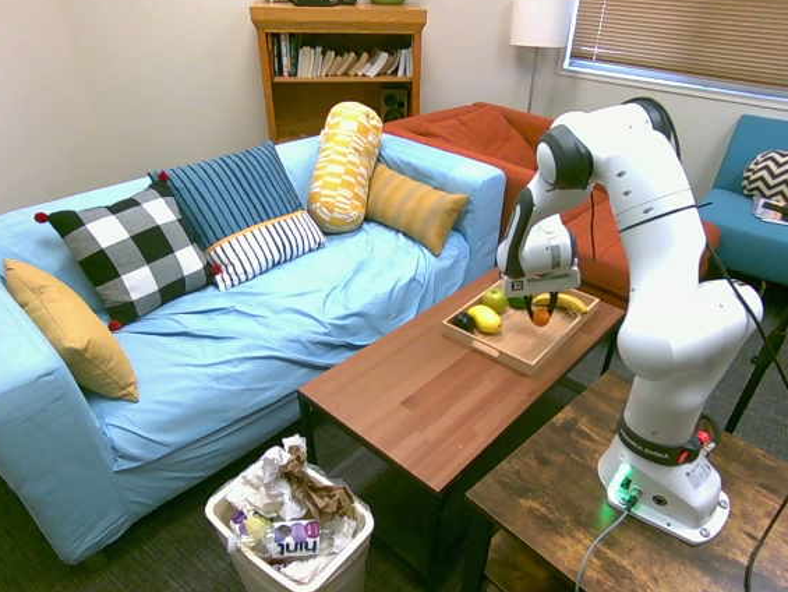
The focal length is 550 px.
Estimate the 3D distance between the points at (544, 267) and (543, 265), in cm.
0.6
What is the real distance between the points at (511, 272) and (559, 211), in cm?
19.8
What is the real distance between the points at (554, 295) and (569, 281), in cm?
5.8
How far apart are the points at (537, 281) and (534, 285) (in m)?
0.013
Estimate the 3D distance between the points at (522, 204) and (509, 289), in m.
0.336
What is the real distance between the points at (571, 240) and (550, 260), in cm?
6.4
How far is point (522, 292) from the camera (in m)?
1.441
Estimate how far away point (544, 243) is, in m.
1.238
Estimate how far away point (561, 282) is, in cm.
142.3
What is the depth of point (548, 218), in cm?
111.7
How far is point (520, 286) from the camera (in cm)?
143.0
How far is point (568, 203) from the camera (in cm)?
107.8
